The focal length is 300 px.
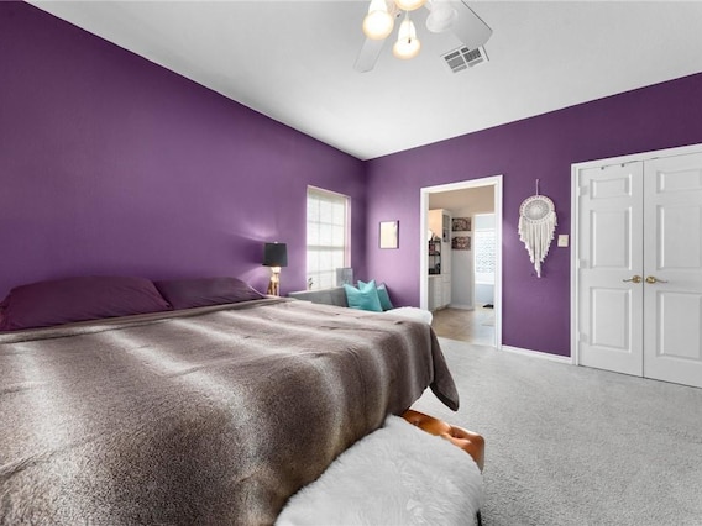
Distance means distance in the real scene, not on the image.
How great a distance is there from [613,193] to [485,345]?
2.19m

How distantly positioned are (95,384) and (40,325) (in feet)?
3.82

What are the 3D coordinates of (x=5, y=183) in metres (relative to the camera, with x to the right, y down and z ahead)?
(-2.21, -0.51, 1.91)

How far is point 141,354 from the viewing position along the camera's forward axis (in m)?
1.22

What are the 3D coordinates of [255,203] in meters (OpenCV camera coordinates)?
(-1.09, -0.68, 3.40)

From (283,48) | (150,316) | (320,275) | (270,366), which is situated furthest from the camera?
(320,275)

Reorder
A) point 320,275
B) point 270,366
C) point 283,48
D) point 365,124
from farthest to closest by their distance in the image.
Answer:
point 320,275
point 365,124
point 283,48
point 270,366

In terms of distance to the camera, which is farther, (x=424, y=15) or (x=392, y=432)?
(x=424, y=15)

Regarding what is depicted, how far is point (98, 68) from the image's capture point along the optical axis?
2286 millimetres

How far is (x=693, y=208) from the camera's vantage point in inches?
105

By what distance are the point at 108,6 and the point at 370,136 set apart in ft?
9.20

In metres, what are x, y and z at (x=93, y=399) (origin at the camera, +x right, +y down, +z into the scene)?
(-0.72, 0.38, 0.83)

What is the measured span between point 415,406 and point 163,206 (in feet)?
8.94

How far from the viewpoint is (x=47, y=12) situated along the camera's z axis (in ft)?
6.82

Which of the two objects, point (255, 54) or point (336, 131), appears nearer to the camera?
point (255, 54)

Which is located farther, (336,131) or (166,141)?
(336,131)

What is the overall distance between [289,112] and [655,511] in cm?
411

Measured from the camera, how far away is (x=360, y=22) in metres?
2.11

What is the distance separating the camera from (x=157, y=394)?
865 mm

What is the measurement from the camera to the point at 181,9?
2.02m

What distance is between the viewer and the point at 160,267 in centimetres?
262

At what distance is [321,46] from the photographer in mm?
2342

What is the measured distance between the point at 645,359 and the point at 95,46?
5.46 m
